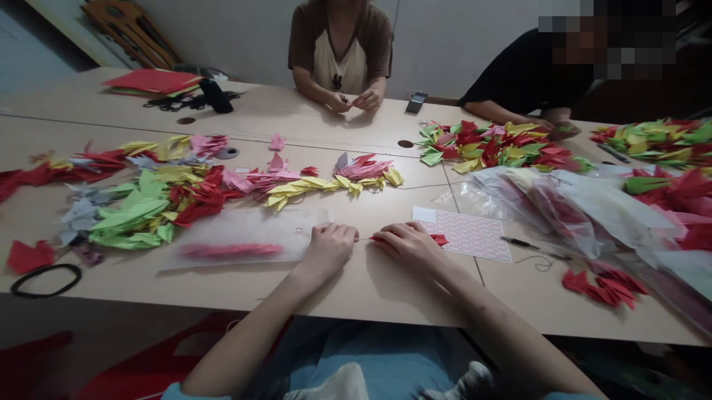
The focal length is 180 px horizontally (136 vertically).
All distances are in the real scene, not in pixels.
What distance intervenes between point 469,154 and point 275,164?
0.559 meters

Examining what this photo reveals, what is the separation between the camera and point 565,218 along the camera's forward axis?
377 mm

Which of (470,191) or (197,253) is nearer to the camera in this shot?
(197,253)

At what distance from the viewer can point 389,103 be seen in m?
0.782

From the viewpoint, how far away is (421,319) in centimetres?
27.1

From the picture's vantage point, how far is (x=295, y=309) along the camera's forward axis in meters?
0.240

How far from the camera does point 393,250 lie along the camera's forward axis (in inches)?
12.27

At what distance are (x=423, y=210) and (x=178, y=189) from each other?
0.520 metres

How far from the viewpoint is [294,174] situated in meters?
0.431

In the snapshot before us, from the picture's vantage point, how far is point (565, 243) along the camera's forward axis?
37.8 cm

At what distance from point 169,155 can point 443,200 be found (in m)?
0.704

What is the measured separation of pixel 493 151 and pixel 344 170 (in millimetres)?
465

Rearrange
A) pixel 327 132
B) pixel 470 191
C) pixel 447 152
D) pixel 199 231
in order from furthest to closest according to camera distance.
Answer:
pixel 327 132
pixel 447 152
pixel 470 191
pixel 199 231

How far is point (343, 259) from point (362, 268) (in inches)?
2.81

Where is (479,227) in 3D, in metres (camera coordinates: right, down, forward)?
(0.292, 0.078, 0.394)

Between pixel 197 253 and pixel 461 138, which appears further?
pixel 461 138

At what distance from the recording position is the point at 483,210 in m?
0.424

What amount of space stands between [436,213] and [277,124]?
1.995 feet

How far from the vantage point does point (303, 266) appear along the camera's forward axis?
257 mm

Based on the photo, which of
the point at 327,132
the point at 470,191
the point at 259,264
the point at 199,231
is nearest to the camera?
the point at 259,264

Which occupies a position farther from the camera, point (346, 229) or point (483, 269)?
point (483, 269)

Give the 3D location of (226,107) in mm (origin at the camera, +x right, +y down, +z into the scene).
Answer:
(-423, -425, 598)

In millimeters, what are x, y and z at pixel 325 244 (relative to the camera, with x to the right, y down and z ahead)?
(-39, 91, 279)
